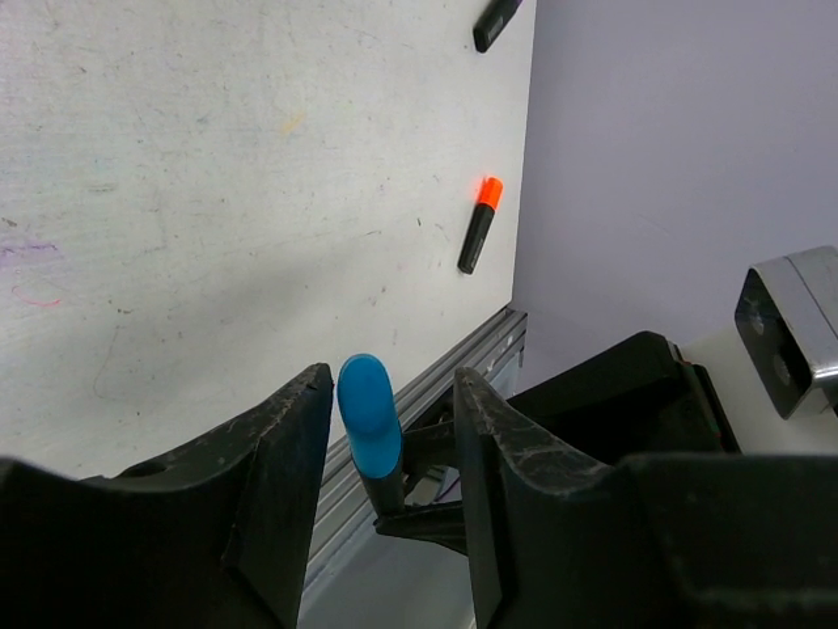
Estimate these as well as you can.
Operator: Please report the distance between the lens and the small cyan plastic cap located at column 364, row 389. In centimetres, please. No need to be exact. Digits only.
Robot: 15
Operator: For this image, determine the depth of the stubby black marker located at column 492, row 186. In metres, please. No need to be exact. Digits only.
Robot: 0.55
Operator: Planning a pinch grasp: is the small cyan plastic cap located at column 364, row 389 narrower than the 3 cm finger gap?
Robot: Yes
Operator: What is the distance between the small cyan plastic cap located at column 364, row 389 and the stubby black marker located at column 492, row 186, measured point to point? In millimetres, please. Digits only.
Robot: 447
